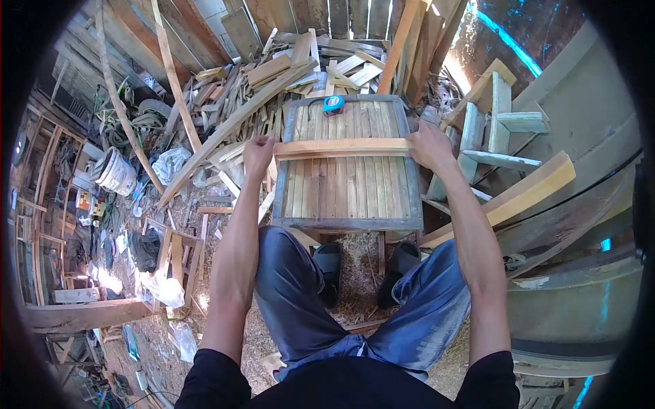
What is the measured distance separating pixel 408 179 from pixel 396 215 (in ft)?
0.309

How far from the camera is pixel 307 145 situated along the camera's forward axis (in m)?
0.470

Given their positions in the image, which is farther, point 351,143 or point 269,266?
point 351,143

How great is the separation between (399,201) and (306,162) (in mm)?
242

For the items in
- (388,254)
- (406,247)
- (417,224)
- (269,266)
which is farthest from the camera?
(388,254)

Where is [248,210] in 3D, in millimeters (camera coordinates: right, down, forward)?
(-142, 0, 344)

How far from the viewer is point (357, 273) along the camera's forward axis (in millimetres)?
762

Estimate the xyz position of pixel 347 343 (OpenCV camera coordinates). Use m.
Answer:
(0.037, 0.292, 0.392)

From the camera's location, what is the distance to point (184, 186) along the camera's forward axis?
0.974 m

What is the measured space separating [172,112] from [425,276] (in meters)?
1.442

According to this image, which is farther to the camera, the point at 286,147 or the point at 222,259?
the point at 286,147

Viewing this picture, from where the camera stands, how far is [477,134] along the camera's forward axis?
524 mm

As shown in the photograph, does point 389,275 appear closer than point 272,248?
No

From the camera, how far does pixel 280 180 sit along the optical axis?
0.499 meters

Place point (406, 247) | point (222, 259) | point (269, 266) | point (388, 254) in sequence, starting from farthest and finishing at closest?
point (388, 254), point (406, 247), point (269, 266), point (222, 259)

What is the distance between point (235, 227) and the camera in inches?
12.54

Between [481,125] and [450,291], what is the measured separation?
55.9 cm

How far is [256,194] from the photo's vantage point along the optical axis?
0.369 meters

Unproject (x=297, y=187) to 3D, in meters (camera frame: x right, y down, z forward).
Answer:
(-0.078, -0.056, 0.496)

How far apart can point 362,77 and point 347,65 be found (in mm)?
101

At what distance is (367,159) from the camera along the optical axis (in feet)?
1.620

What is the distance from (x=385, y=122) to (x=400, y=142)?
0.116 metres

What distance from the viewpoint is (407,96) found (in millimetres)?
890
